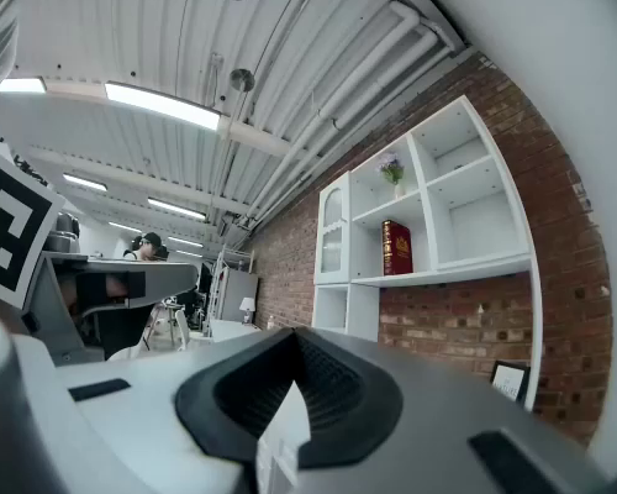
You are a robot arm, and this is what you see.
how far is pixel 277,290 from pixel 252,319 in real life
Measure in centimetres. approx. 104.4 centimetres
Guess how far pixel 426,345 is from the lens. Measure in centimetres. approx. 75.7 centimetres
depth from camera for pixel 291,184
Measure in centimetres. approx. 226.9 centimetres
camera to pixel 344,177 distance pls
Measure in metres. approx. 1.064 metres
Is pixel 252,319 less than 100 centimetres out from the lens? no
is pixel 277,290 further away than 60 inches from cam yes
